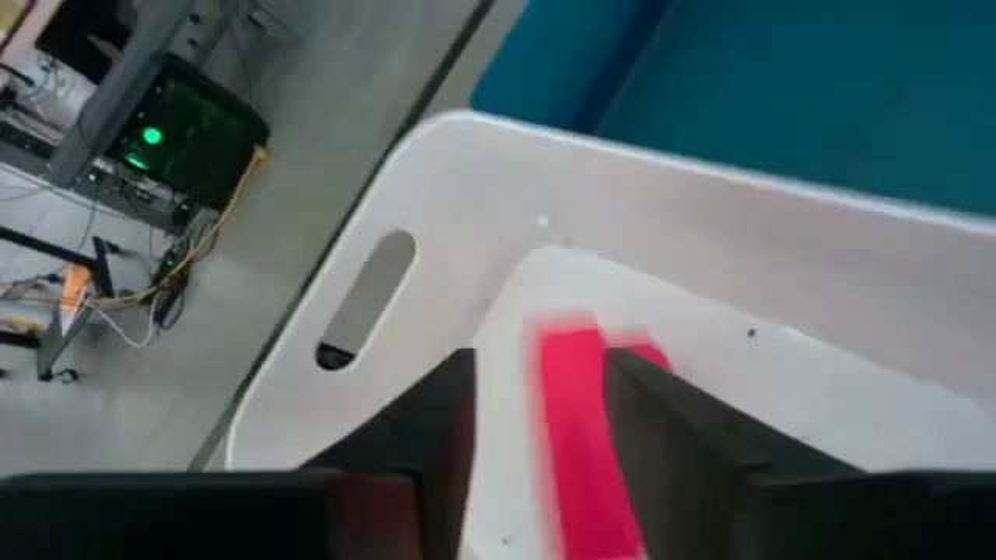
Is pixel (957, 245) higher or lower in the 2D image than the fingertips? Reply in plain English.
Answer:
Pixel (957, 245) is higher in the 2D image.
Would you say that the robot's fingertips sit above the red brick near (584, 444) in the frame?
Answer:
Yes.
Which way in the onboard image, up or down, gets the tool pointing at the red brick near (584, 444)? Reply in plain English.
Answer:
I'd say down.
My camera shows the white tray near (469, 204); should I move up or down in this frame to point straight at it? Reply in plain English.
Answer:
Up in the wrist-cam view.
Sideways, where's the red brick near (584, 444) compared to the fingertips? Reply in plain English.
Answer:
1.2 cm to the right.
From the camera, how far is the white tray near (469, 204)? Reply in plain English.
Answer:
Around 17.8 cm.
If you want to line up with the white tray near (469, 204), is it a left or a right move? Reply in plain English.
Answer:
left
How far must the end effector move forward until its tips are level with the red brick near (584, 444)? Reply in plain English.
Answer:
1.5 cm ahead.
